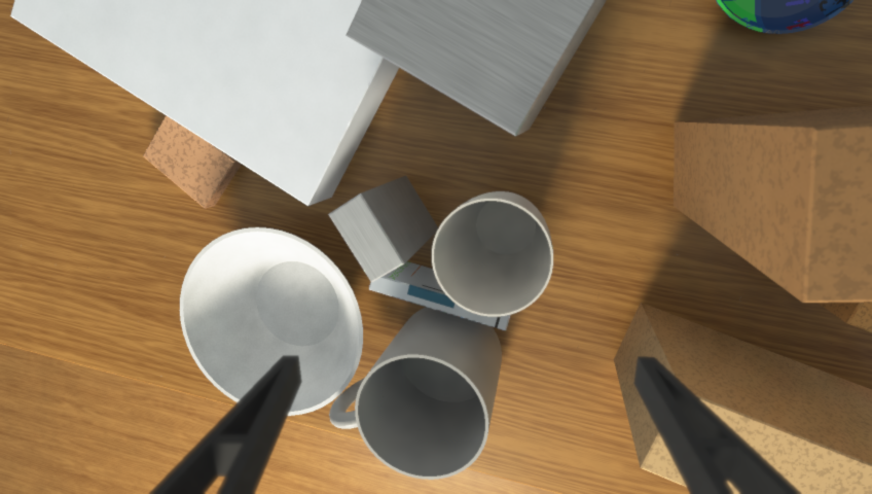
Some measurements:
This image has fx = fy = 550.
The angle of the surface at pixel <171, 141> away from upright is 90°.
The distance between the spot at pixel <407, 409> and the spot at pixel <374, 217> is 15.6 centimeters.
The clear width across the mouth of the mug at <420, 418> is 7.4 centimeters.
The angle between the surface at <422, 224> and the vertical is 0°.
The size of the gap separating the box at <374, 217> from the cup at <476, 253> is 1.5 centimeters.
